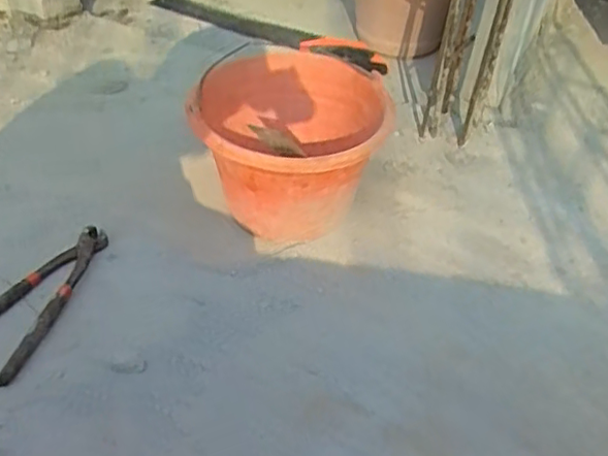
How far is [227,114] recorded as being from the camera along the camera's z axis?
2.692ft

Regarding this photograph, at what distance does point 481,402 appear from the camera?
24.93 inches

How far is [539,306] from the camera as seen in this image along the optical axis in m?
0.737

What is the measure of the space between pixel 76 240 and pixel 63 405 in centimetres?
22.2

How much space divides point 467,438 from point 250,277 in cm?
29.3

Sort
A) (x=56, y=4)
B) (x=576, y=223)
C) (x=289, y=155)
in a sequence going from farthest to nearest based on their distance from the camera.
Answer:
1. (x=56, y=4)
2. (x=576, y=223)
3. (x=289, y=155)

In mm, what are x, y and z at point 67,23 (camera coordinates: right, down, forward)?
(-482, -418, 1296)

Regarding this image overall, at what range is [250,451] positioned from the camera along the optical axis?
0.593 metres

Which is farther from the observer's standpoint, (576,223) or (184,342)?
(576,223)

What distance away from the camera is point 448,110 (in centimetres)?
97.3

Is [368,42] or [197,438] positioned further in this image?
[368,42]

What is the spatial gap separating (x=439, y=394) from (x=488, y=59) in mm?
479

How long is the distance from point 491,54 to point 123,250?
55.4cm

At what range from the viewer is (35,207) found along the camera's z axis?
2.863 feet

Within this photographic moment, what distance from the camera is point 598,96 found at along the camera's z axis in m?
1.067

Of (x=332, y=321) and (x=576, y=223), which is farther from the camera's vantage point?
(x=576, y=223)

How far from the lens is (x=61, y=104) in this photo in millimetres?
1032

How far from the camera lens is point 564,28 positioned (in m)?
1.244

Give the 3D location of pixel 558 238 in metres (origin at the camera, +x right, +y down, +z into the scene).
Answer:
(0.323, 0.014, 0.823)

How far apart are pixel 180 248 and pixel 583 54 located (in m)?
0.828

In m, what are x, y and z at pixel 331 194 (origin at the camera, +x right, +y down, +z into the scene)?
(0.032, -0.038, 0.734)

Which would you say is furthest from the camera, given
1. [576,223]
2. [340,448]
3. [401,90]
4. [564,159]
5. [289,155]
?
[401,90]

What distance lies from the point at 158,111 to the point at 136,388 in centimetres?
49.7
